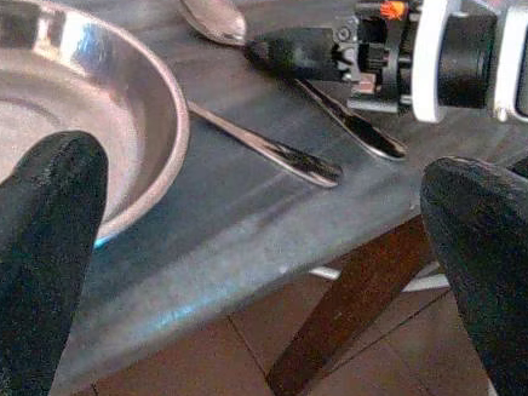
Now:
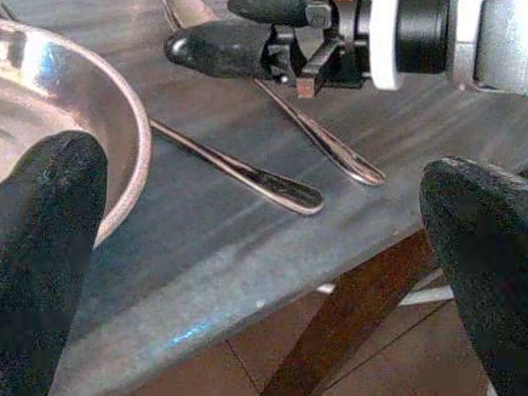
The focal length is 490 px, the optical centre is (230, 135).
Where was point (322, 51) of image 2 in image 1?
moved
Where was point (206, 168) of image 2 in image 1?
[229, 143]
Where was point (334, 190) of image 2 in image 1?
[354, 164]
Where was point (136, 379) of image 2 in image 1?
[168, 336]
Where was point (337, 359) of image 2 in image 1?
[343, 341]
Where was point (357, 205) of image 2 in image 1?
[376, 179]
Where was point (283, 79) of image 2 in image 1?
moved
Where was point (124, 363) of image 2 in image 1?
[156, 321]
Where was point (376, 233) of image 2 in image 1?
[393, 206]
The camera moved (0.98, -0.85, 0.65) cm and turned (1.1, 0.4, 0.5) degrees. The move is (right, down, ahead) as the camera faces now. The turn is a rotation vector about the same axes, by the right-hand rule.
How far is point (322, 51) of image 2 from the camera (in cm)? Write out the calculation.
Match in image 1: it moved, so can't triangulate
Depth ≈ 23.6 cm
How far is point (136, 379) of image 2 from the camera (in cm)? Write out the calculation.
Match in image 1: (168, 336)
Lens distortion: small
Without the rotation = (168, 336) rotated by (-1.1, -0.4, -0.5) degrees = (166, 348)
Parallax in y = 348 − 379 = -31 px
Pixels from centre = 348 − 135 = 213 px
Depth = (focal length × move down − pixels from centre × move ahead) / parallax = (490 × (-0.85) − 213 × 0.65) / (-31) = (-416.5 − 138.45) / (-31) = -554.95 / (-31) = 17.9 cm
